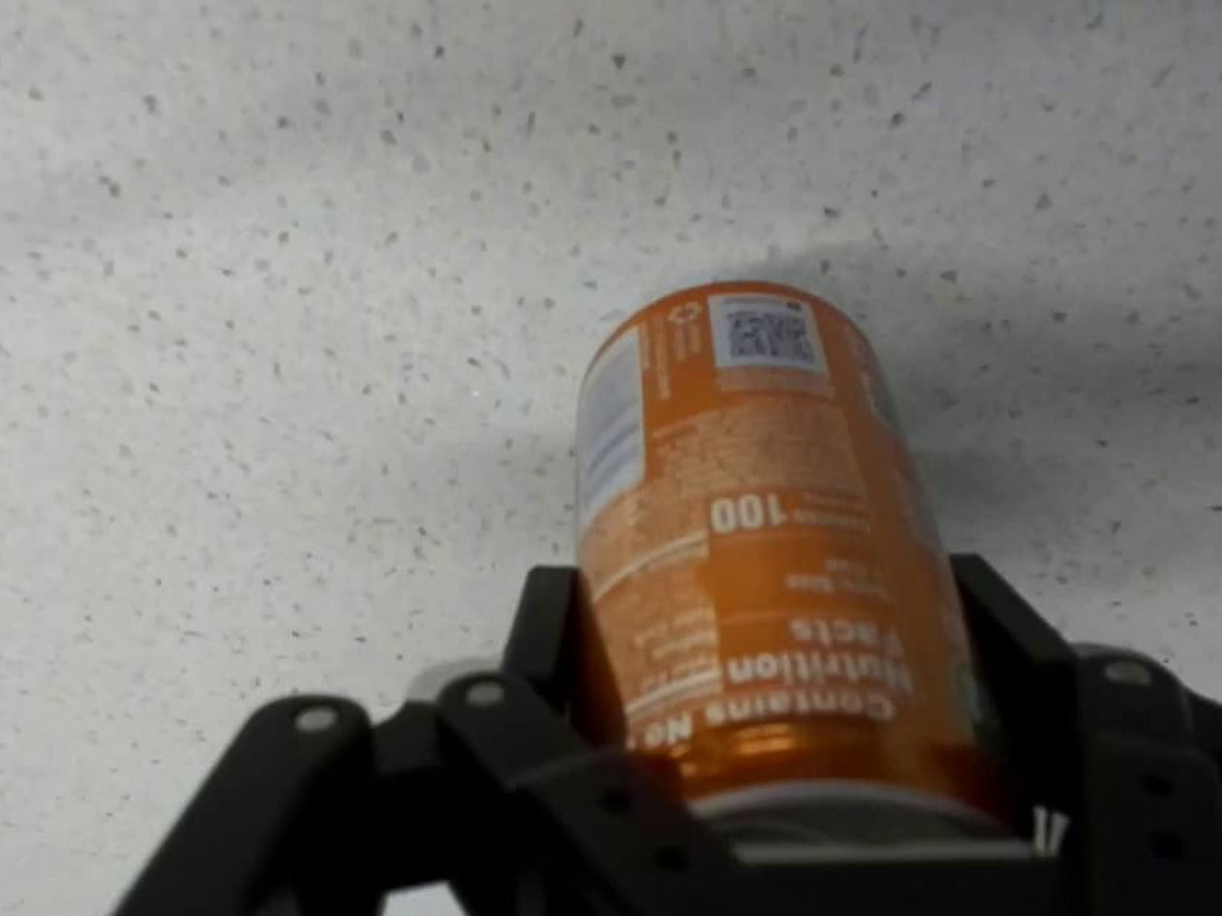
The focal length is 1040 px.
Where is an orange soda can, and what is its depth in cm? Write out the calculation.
Pixel: (758, 530)
Endpoints: (582, 598), (934, 531)
Size in pixels = sqrt((934 - 582)^2 + (598 - 531)^2) = 358 px
Real size ≈ 5.2 cm
Depth = focal length * real size / size in pixels = 1040 * 5.2 / 358 = 15.1 cm
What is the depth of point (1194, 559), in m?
0.247
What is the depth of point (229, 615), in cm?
28.1
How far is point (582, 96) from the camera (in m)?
0.191
